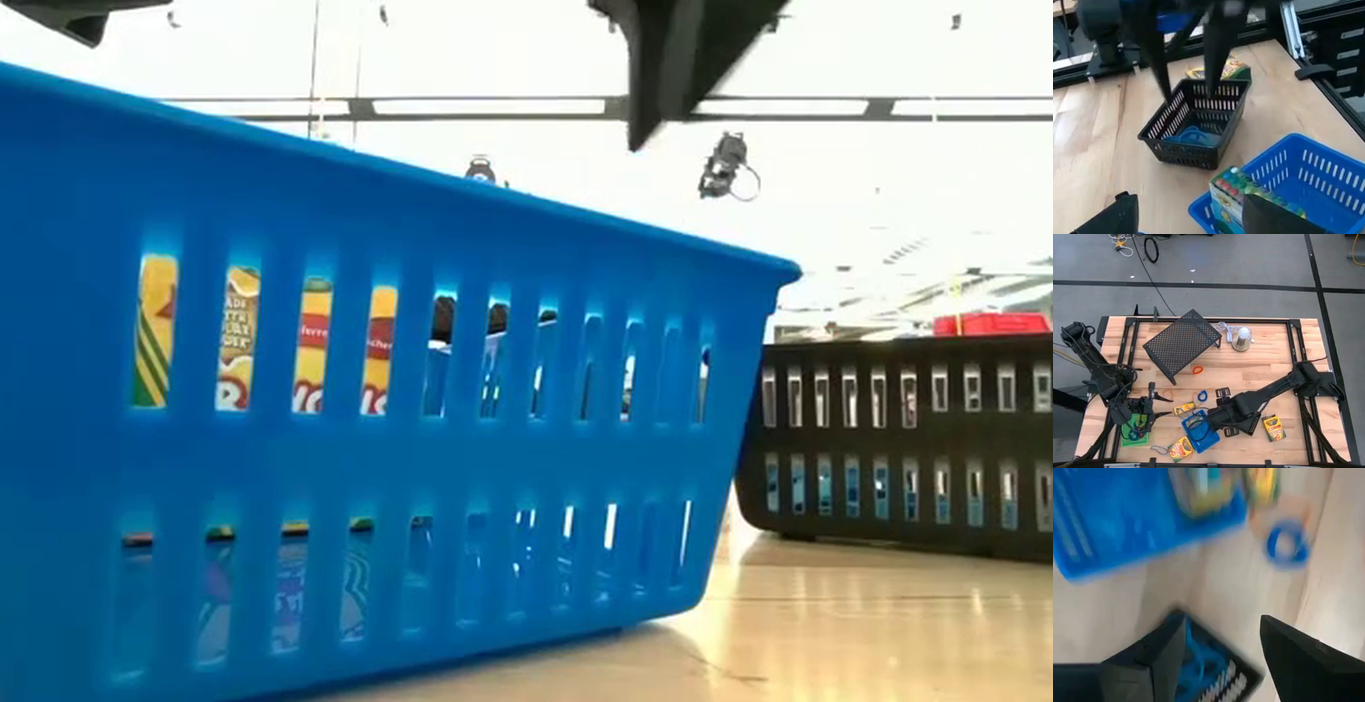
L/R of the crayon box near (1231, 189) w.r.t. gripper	right
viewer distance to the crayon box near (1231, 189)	9.3 inches
